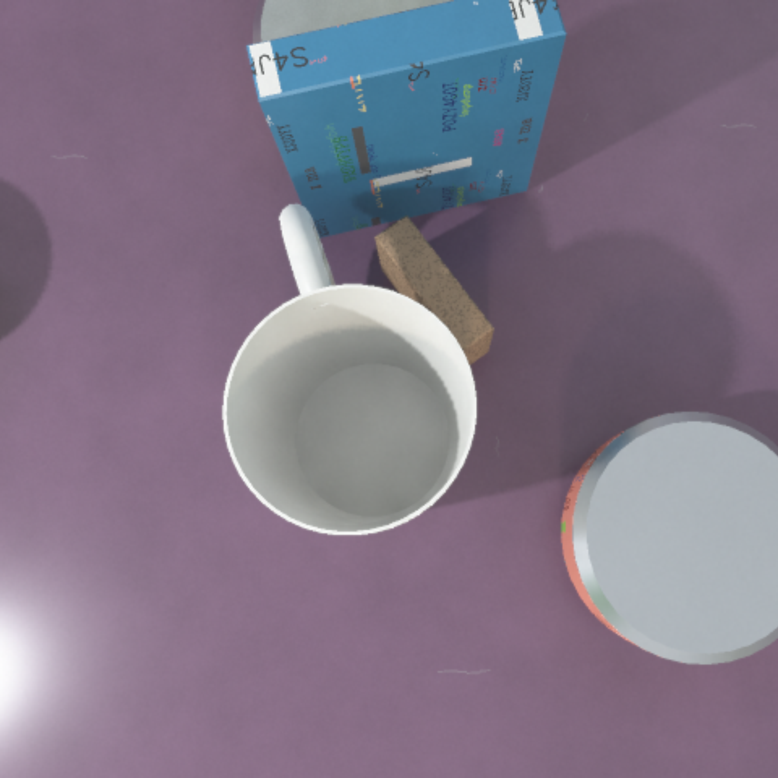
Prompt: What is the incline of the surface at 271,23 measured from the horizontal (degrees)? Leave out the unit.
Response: 0

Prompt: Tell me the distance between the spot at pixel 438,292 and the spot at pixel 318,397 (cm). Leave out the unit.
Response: 6.7

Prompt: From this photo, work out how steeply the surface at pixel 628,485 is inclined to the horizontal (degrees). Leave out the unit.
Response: 0

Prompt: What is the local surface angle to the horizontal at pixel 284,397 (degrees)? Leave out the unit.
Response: 84

